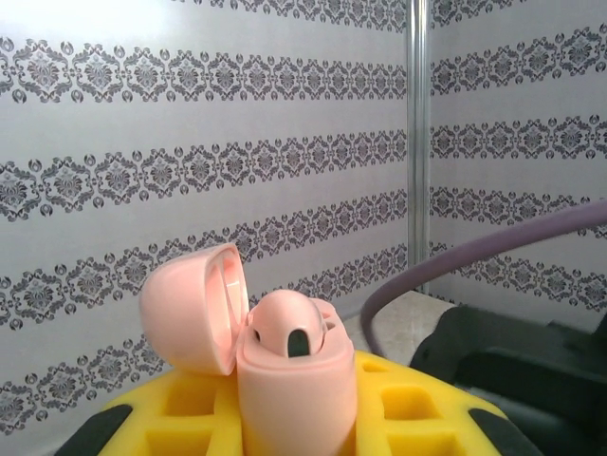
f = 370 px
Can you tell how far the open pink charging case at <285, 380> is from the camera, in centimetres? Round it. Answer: 5
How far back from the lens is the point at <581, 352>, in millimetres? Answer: 146
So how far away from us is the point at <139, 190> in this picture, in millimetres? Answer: 527
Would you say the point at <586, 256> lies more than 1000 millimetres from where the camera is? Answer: no
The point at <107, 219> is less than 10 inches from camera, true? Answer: no
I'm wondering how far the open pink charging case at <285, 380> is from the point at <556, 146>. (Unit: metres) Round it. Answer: 0.76
